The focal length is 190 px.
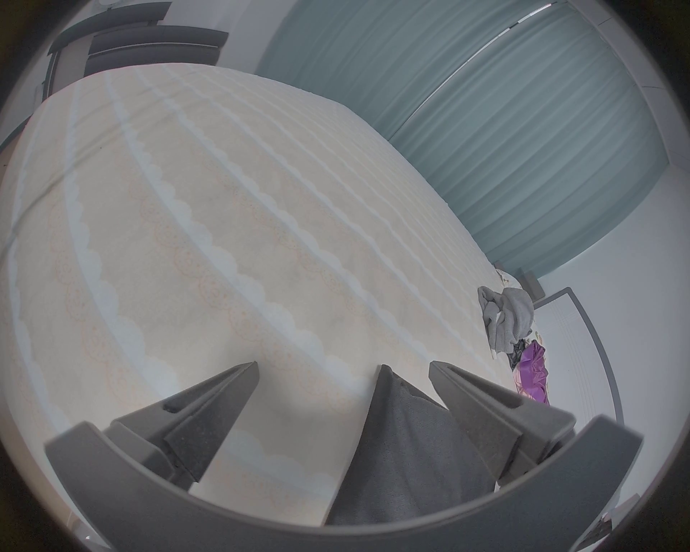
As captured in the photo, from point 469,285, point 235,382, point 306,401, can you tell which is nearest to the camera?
point 235,382

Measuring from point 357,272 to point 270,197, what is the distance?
0.385ft

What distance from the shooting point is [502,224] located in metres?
1.13

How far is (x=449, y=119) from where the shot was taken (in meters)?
0.92

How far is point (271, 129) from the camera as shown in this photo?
241 mm

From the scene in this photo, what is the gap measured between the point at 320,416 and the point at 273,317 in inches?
2.91

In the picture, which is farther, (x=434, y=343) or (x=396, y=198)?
(x=396, y=198)

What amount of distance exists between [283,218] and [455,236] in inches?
26.34

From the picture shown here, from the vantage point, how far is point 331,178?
263 mm

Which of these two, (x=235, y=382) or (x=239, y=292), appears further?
(x=239, y=292)

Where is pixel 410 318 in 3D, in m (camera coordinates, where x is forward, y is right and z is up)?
(0.210, 0.077, -0.050)

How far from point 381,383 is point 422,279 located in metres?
0.18

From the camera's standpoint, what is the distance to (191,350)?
0.08 meters

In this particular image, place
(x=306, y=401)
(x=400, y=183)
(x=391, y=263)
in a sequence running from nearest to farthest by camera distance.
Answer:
(x=306, y=401)
(x=391, y=263)
(x=400, y=183)

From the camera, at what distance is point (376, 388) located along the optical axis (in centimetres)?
14.1

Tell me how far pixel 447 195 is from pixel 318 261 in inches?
56.88

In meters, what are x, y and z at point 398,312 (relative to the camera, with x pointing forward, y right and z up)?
(0.201, 0.059, -0.040)

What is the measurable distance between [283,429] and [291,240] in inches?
5.69

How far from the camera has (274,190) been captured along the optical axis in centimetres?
18.1

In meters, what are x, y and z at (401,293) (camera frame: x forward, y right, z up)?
(0.223, 0.070, -0.021)

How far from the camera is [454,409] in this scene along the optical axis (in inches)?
2.54

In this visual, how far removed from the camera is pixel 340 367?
0.13m

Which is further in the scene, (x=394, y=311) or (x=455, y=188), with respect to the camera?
(x=455, y=188)
